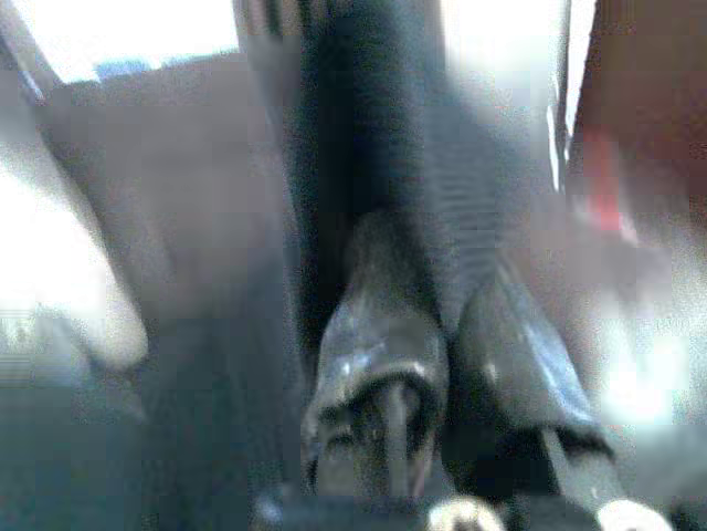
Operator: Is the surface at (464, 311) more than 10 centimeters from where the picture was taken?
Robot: No.
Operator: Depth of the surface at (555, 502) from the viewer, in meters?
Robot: Approximately 0.060 meters.
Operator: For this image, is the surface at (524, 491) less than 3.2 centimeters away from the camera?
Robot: No.
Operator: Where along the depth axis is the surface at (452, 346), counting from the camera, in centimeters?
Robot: 5.7 centimeters.
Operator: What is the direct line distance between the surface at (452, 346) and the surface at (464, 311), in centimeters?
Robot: About 0.5 centimeters apart.
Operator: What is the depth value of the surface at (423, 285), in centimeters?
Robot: That's 5.9 centimeters.
